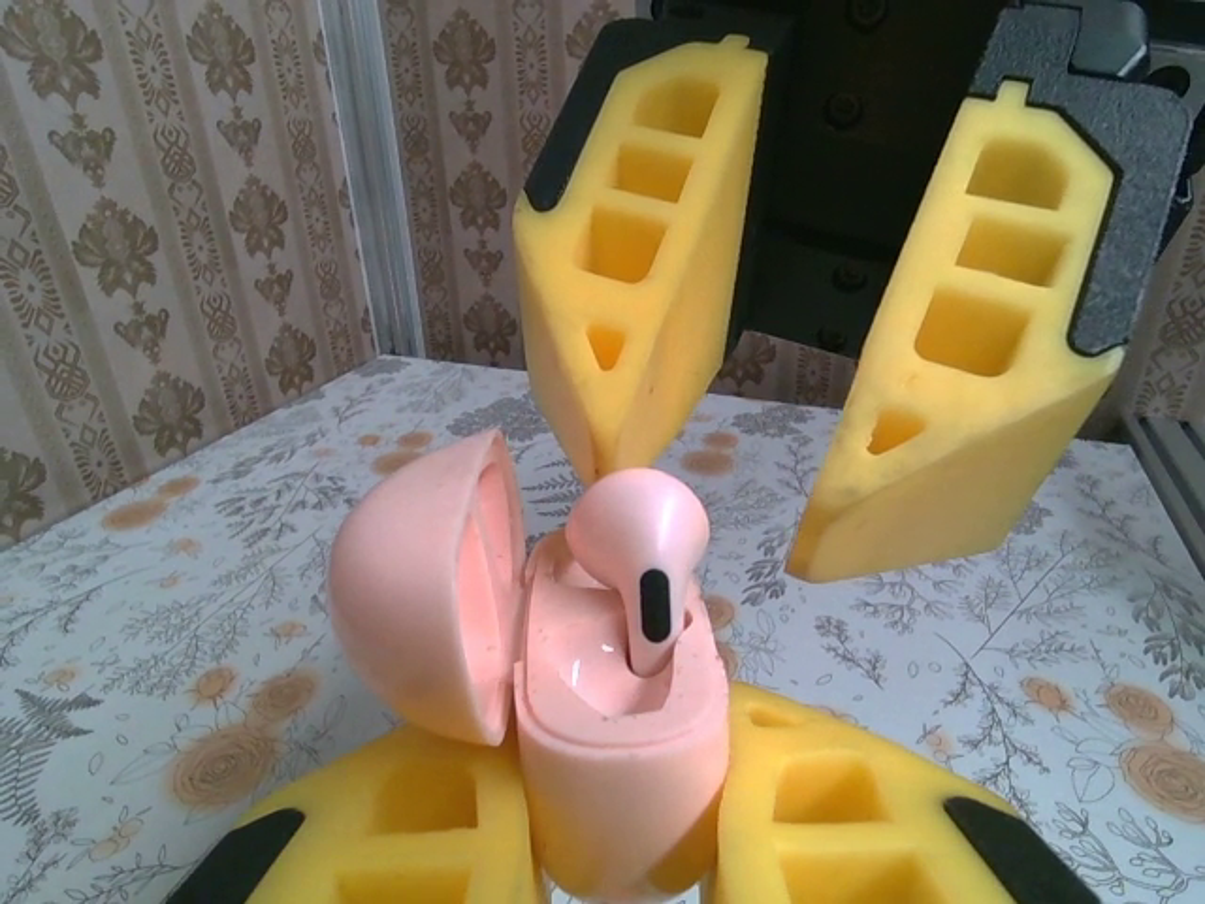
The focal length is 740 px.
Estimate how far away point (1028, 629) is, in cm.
38.1
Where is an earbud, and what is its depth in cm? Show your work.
Pixel: (637, 532)
Edges: (608, 474), (683, 618)
Size in pixels = sqrt((683 - 608)**2 + (618 - 474)**2) = 162 px
True size ~ 1.8 cm
Distance = focal length * true size / size in pixels = 740 * 1.8 / 162 = 8.2 cm
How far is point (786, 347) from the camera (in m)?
0.699
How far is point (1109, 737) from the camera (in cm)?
31.9
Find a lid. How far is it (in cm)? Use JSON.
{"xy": [428, 550], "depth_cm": 6.4}
